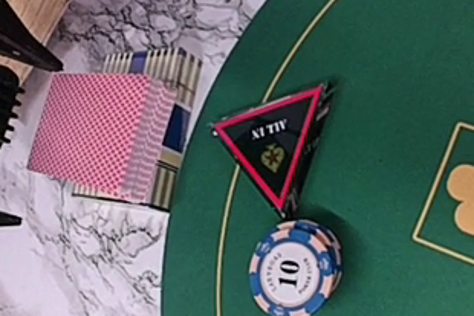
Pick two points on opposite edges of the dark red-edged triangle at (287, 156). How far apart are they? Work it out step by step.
Physical size ≈ 4.6 cm
Opposite edges: (269, 104), (301, 193)
Size in the image = √((301 - 269)² + (193 - 104)²) = 95 px
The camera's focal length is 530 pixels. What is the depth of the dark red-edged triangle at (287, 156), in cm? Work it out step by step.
Depth = focal length · physical size / size in the image = 530 · 4.6 / 95 = 25.7 cm
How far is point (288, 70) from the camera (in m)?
0.27
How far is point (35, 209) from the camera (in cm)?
32.9
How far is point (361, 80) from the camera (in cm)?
25.2
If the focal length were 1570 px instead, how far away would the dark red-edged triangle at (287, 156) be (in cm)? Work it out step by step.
Depth = focal length · physical size / size in the image = 1570 · 4.6 / 95 = 76.0 cm
